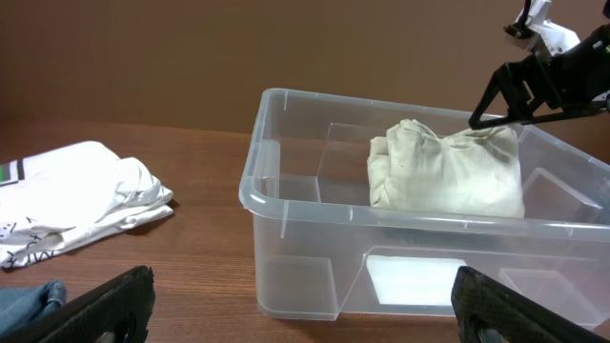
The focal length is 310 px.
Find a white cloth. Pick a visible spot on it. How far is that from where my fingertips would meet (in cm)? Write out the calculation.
Where the fingertips would meet: at (303, 281), depth ~ 9.5 cm
White cloth: at (452, 174), depth ~ 37.6 cm
Forward = object depth - fingertip depth = 37.6 - 9.5 = 28.1 cm
Right of the fingertips ~ 17.8 cm
Down from the fingertips ~ -3.1 cm
Distance = sqrt(forward**2 + right**2 + down**2) = sqrt(28.1**2 + 17.8**2 + (-3.1)**2) = 33.4 cm
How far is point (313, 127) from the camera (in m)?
0.441
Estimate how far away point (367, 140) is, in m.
0.457
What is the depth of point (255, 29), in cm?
50.6
